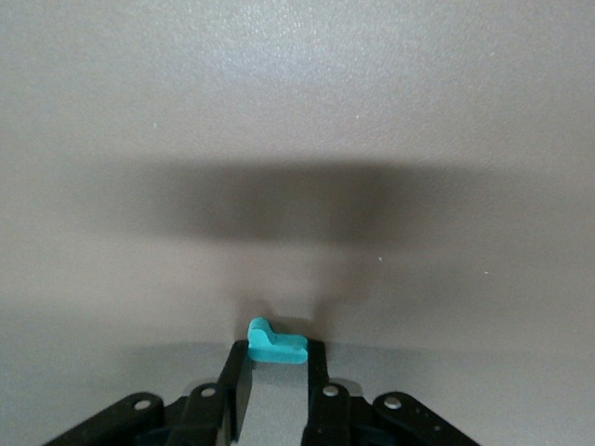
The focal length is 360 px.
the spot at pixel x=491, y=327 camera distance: 15.1 cm
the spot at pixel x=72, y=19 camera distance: 11.8 cm
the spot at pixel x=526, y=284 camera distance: 14.4 cm
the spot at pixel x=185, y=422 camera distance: 9.5 cm
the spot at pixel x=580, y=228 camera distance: 13.6 cm
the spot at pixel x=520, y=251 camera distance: 14.0 cm
